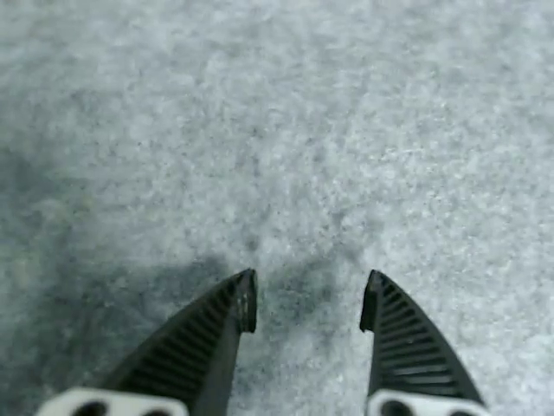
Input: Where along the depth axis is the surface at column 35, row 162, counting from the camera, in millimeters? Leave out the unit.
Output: 146
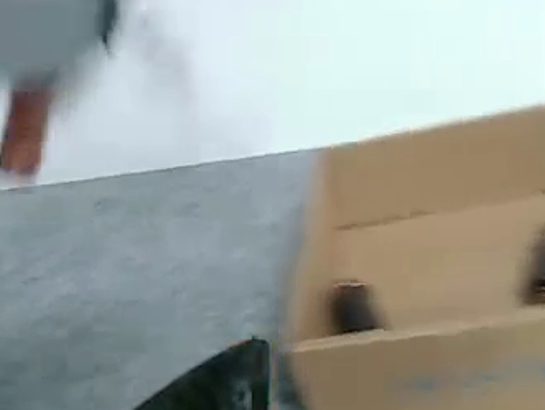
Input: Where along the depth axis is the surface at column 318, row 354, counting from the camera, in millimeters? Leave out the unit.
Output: 265
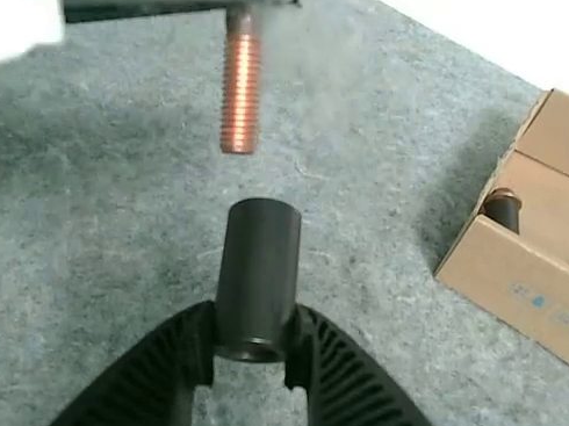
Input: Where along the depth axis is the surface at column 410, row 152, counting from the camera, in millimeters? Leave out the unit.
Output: 350
